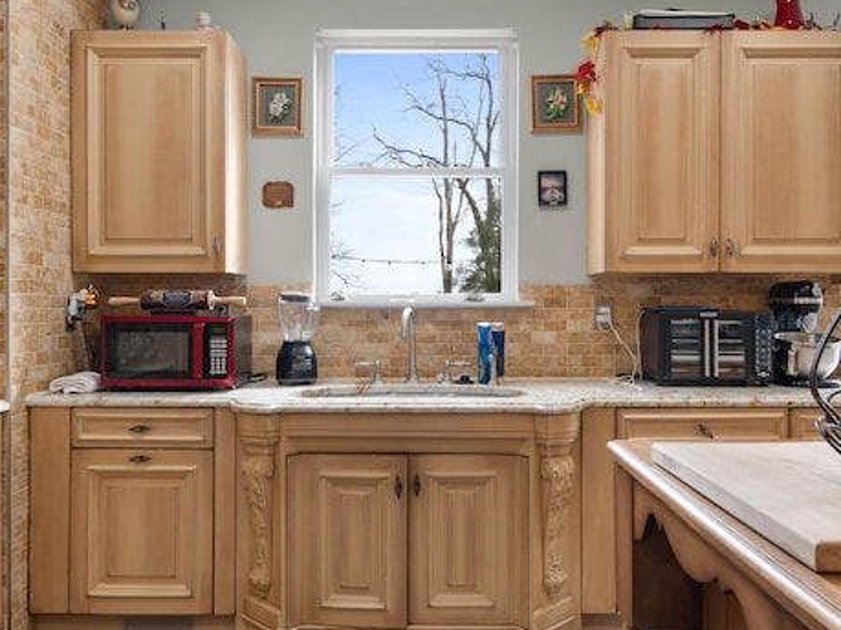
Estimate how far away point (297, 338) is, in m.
3.373
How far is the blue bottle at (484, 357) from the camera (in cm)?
343.6
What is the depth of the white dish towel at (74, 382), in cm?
301.6
